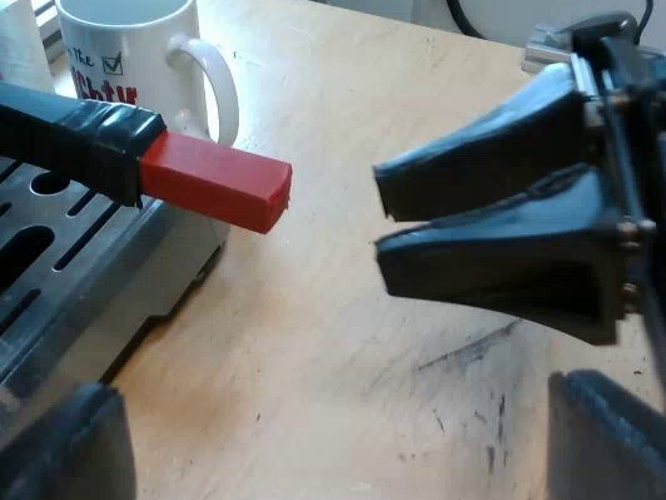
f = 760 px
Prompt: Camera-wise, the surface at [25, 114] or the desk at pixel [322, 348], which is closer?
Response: The surface at [25, 114]

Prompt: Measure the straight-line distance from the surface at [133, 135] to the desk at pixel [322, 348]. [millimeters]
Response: Around 178 millimetres

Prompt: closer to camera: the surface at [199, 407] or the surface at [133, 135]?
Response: The surface at [133, 135]

